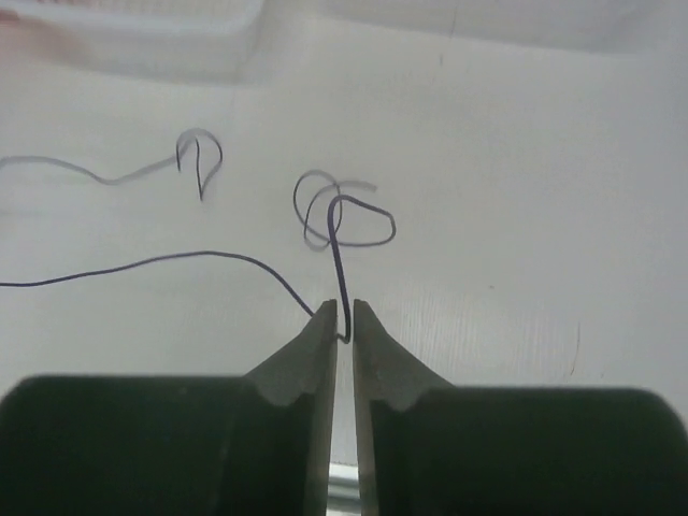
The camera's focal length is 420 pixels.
Is distance camera to the spot at (449, 170) smaller than 89 centimeters?
a: Yes b: No
a
Is distance camera to the spot at (264, 158) smaller than 90 centimeters?
a: No b: Yes
b
Is distance camera to the spot at (26, 373) smaller than 90 centimeters?
a: Yes b: No
a
Is distance camera to the spot at (526, 125) smaller than 76 centimeters?
a: Yes b: No
a
